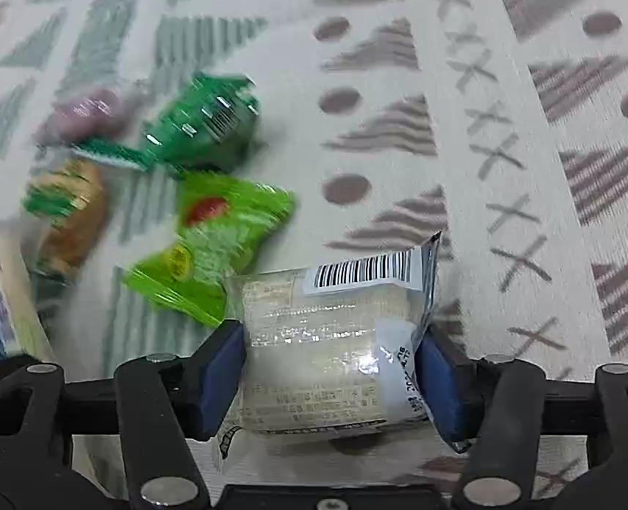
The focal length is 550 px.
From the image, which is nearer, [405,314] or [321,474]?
[405,314]

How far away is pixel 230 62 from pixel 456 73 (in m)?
0.116

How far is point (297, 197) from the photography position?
0.215 metres

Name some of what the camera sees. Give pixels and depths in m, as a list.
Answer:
- barcode label (362, 271): 0.139 m

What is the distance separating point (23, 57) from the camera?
1.171 ft

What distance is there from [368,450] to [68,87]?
28.0 centimetres

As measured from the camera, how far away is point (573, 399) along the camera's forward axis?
0.085 metres

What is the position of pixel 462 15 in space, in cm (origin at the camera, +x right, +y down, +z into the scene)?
(6.8, -10.8, 22.6)

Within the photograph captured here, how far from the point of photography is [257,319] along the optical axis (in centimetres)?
13.9

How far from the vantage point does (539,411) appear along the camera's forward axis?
77 millimetres

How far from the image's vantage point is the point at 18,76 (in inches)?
13.63

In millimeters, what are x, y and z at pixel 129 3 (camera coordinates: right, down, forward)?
(-127, -168, 330)

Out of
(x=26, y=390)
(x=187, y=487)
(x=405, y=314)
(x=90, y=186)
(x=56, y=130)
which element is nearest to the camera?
(x=187, y=487)

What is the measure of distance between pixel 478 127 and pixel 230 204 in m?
0.100

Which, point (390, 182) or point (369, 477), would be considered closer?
point (369, 477)

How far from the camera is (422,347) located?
0.406ft

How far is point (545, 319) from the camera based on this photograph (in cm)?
16.2

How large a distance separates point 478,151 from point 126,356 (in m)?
0.158
